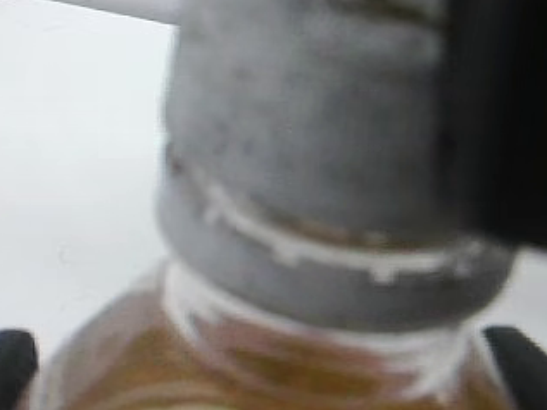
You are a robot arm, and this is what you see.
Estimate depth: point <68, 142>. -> approx. 16.6 in
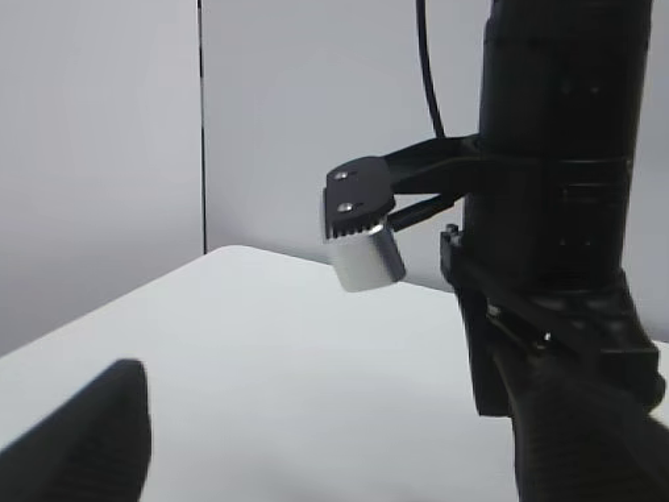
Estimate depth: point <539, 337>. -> approx. 9.1 in
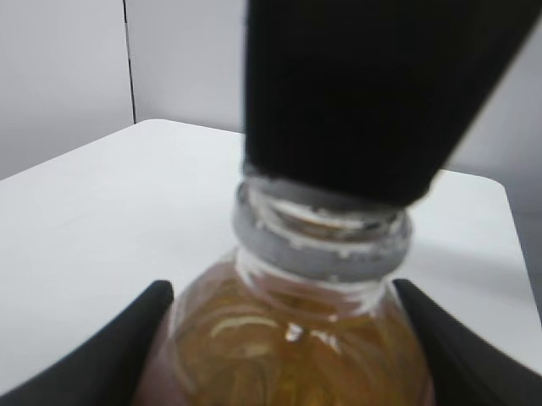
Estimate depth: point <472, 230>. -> approx. 15.4 in
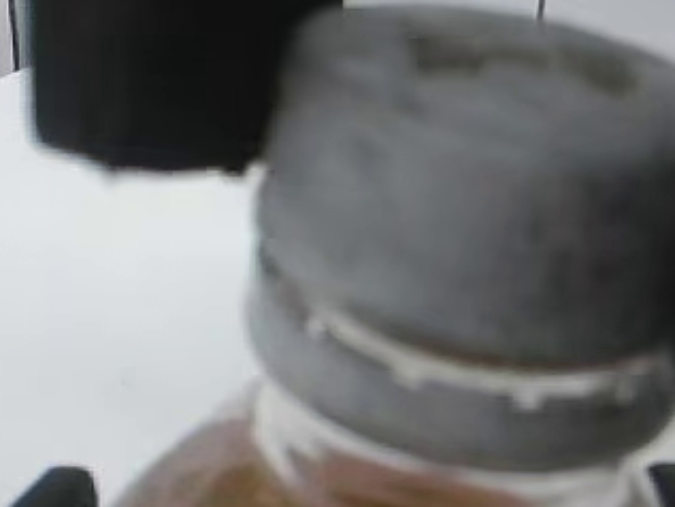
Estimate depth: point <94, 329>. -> approx. 14.4 in
